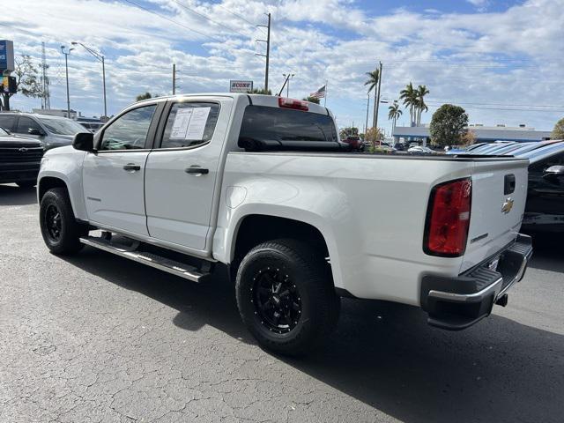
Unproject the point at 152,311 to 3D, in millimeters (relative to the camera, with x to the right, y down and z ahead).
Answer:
(-1195, 920, 4074)

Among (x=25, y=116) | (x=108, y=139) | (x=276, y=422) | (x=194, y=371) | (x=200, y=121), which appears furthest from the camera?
(x=25, y=116)

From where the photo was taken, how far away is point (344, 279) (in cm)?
285

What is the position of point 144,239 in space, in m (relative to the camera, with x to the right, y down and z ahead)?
(-1.36, 0.27, 4.37)

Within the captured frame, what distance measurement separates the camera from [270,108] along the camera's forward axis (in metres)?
3.99

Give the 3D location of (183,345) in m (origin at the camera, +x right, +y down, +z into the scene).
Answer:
(-0.76, 1.04, 3.44)

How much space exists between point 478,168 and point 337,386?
1.66m

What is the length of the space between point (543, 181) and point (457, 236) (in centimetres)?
439

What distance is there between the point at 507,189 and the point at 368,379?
1629mm

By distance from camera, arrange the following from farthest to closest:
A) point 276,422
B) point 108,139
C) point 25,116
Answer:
1. point 25,116
2. point 108,139
3. point 276,422

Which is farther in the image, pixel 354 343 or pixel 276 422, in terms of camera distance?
pixel 354 343

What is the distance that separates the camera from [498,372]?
10.6 feet

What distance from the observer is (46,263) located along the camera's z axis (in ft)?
17.3

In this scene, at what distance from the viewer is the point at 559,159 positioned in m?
6.13

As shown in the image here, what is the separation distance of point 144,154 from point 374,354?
274 centimetres

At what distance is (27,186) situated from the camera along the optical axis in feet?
40.2

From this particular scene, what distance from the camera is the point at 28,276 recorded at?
4.83 m

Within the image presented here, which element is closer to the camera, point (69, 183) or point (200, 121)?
point (200, 121)

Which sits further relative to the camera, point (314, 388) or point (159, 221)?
point (159, 221)

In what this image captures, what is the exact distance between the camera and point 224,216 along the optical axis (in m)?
3.54

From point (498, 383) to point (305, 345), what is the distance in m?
1.36

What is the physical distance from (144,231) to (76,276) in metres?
1.22

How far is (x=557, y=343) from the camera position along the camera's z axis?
369 cm
